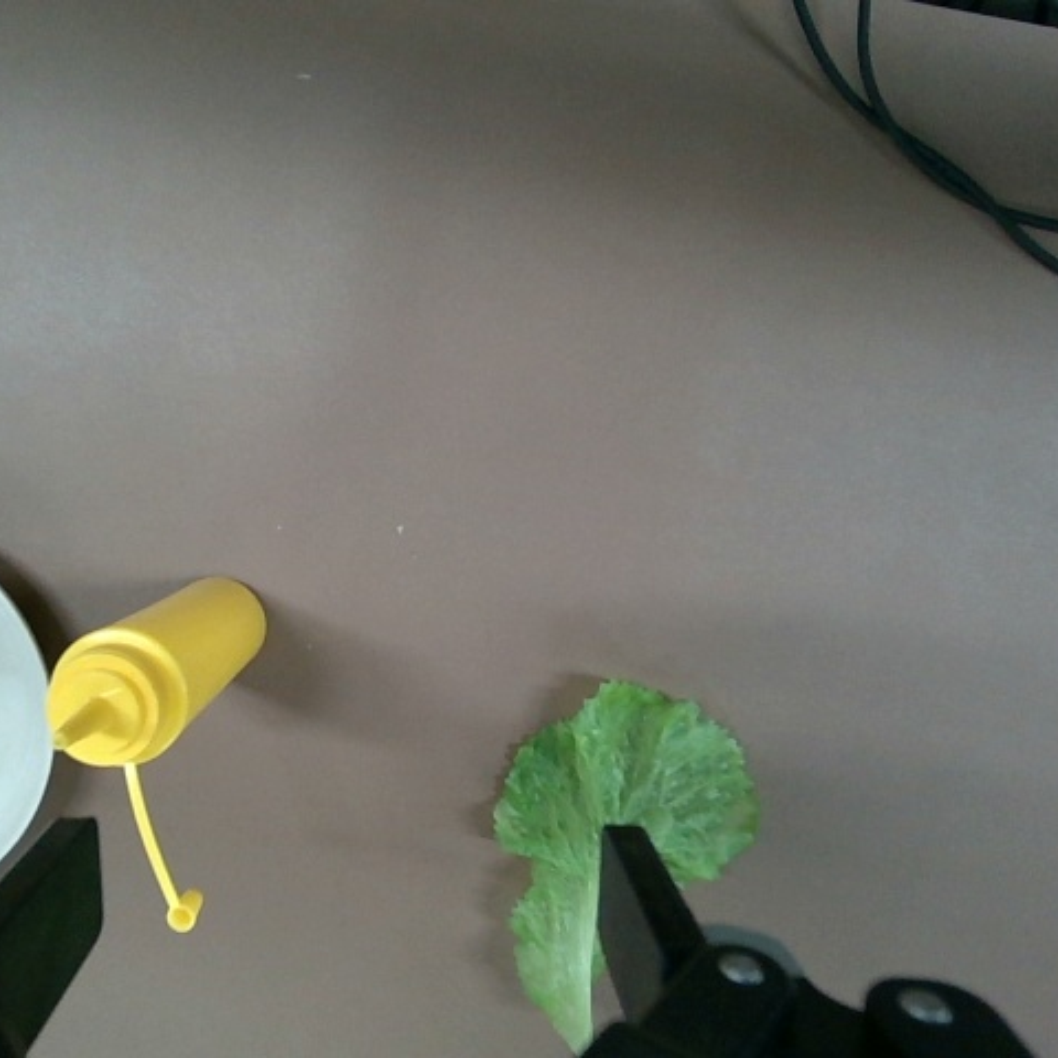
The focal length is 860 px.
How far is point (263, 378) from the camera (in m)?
0.41
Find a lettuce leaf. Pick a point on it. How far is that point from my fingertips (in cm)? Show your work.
Where the fingertips would meet: pixel (356, 843), depth ≈ 16.4 cm
Lettuce leaf: pixel (640, 759), depth ≈ 40.4 cm
Ahead = object depth - fingertip depth = 40.4 - 16.4 = 24.0 cm
Right of the fingertips ≈ 11.9 cm
Down from the fingertips ≈ 4.8 cm
Total distance = √(ahead² + right² + down²) = √(24.0² + 11.9² + 4.8²) = 27.2 cm
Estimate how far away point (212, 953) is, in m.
0.44
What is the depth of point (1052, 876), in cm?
41.8
